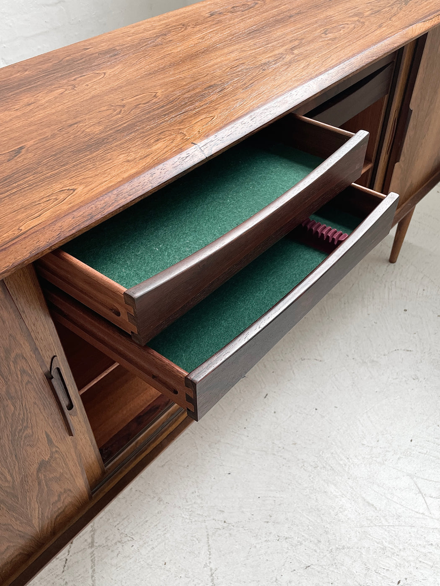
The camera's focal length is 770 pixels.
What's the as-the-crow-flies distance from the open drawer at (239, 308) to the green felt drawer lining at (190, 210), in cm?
It comes to 20.3 cm.
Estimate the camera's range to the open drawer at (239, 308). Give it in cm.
139.3 cm from the camera.
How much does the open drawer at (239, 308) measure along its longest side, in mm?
I'd say 526 mm.
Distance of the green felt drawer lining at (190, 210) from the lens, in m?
Close to 1.422 m.
